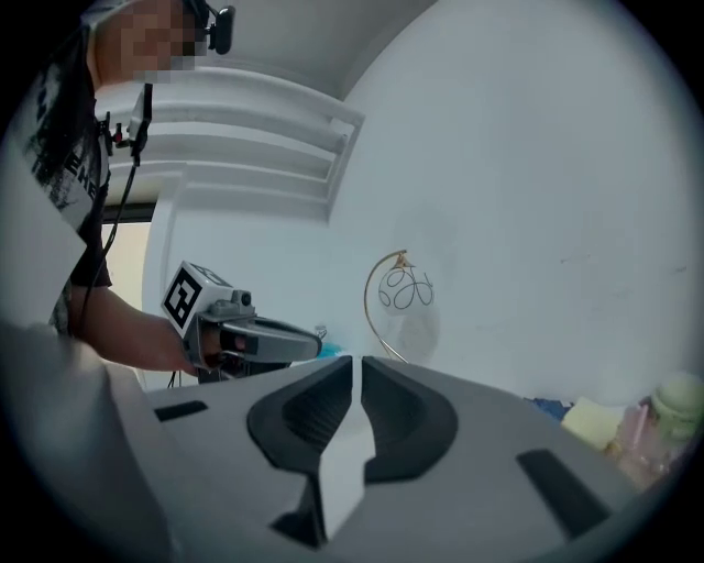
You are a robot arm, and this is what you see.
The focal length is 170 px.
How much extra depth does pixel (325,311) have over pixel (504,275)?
642 millimeters
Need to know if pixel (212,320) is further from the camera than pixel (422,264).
no
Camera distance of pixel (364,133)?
737 millimeters
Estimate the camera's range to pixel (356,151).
792 millimeters
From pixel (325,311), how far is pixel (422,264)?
635 millimeters
